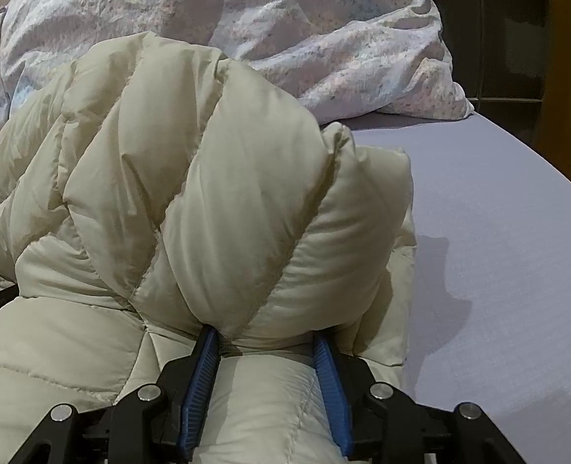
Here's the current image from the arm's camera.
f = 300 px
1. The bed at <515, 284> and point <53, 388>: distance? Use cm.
21.7 cm
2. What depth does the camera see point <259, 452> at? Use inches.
2.3 in
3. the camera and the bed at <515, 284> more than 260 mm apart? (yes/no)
no
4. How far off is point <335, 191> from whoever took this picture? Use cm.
7.8 cm
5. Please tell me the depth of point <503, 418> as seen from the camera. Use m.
0.082 m
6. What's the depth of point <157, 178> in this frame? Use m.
0.089 m
